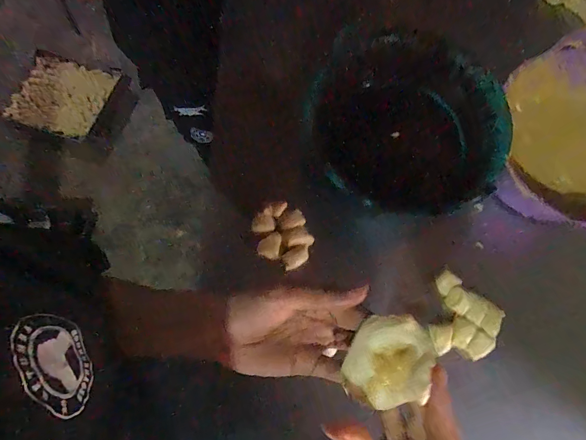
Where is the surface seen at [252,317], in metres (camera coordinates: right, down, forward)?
(-0.031, 0.075, 0.251)

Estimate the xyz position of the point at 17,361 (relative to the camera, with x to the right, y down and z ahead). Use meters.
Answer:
(-0.177, 0.091, 0.209)

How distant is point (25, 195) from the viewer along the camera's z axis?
34.1 centimetres

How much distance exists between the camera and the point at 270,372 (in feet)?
0.891

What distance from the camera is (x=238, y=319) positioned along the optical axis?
0.833ft

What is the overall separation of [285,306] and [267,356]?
0.057 meters

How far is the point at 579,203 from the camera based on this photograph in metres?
0.523

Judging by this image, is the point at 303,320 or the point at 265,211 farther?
the point at 265,211

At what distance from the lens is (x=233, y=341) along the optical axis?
0.260 meters

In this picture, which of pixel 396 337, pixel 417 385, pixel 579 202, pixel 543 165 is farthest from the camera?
pixel 543 165

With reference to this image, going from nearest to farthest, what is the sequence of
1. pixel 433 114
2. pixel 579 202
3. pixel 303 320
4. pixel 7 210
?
pixel 303 320 → pixel 7 210 → pixel 433 114 → pixel 579 202

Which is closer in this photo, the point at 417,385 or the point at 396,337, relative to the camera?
the point at 417,385

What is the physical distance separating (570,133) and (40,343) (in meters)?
0.783

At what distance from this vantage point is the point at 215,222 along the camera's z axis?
0.543m

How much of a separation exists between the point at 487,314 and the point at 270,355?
16.27 inches

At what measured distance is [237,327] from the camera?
0.255 metres

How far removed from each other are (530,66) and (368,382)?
1.898ft

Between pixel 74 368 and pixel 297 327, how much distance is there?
17.9 cm

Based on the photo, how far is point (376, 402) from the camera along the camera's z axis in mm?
216

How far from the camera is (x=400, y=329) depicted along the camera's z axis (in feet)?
0.717

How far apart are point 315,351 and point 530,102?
22.74 inches

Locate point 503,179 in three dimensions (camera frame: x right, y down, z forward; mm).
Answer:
(342, -65, 529)

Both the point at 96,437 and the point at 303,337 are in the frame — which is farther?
the point at 96,437
